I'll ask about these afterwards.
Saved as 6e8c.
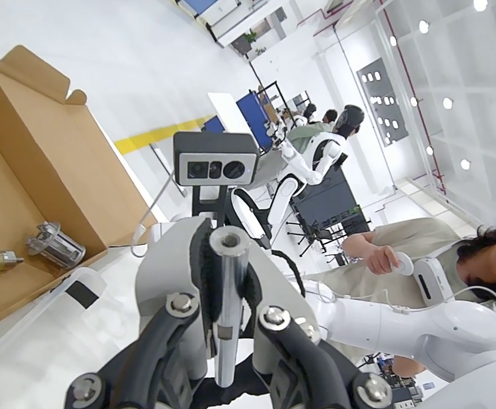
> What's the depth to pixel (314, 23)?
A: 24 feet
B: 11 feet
A
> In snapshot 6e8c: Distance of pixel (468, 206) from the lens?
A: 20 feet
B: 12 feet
A
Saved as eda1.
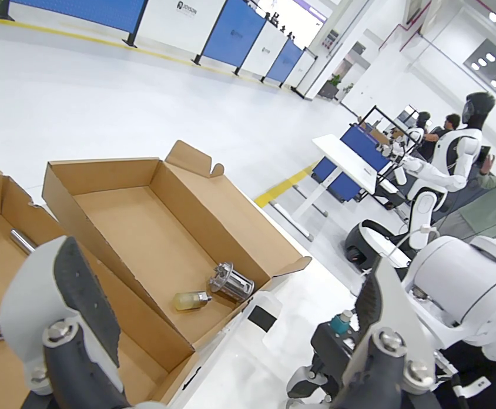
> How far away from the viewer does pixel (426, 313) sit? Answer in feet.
1 foot
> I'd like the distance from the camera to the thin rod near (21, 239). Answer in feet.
1 foot
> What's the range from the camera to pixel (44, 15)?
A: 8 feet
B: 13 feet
A
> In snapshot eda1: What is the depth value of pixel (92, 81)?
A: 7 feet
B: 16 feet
A
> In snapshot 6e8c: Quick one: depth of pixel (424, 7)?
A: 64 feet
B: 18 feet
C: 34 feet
B
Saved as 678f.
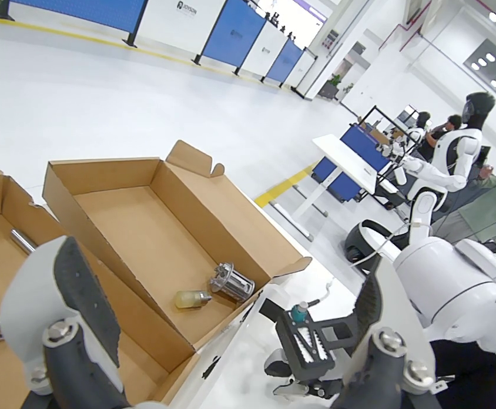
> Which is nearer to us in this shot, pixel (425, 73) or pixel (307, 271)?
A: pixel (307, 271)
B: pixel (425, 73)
A
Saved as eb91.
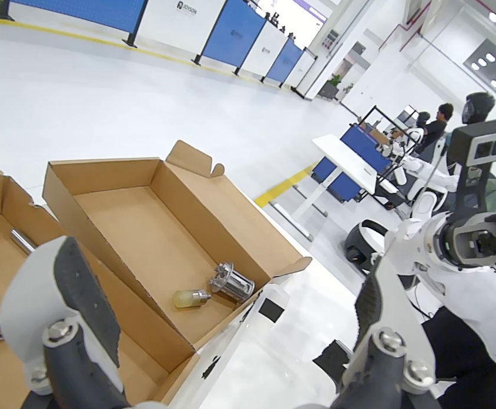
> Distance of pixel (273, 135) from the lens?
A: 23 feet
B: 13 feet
B
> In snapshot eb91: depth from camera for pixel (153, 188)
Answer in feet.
2 feet
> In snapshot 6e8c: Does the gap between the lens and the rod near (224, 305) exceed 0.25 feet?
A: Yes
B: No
A
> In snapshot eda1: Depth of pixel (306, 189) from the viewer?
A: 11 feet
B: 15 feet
A
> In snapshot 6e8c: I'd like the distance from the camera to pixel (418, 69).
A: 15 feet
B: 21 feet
B
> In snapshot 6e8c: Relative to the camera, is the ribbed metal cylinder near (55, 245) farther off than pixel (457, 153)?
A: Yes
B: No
B
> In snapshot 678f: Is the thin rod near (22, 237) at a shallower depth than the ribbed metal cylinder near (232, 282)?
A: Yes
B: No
A
